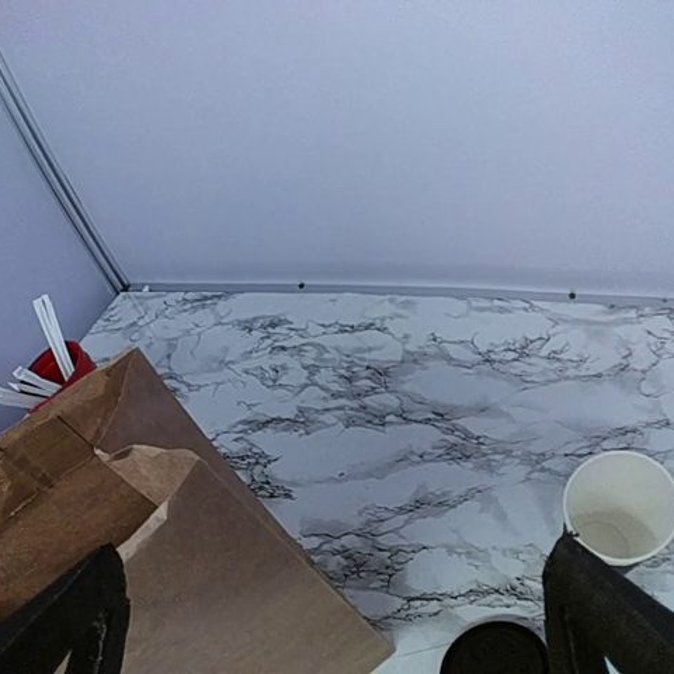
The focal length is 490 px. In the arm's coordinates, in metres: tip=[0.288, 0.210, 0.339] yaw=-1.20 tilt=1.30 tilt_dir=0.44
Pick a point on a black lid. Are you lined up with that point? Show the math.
Black lid: at (497, 646)
Where the gripper would land if it went straight down: below the image
Gap right in the image ≈ 0.044 m
Gap up in the image ≈ 0.029 m
Image right, in the arm's axes = (cos(yaw), sin(yaw)) = (cos(-1.20), sin(-1.20)) = (0.362, -0.932)
Image up, in the arm's axes = (-sin(yaw), cos(yaw)) = (0.932, 0.362)
Move = gap right × image right + gap up × image up = 0.044 × (0.362, -0.932) + 0.029 × (0.932, 0.362) = (0.043, -0.031) m
New position = tip + move = (0.288, 0.210) + (0.043, -0.031) = (0.331, 0.179) m
Length of the move = √(0.043² + (-0.031)²) = 0.053 m
Lined up (within 0.02 m)? 0.053 ≥ 0.02, so no
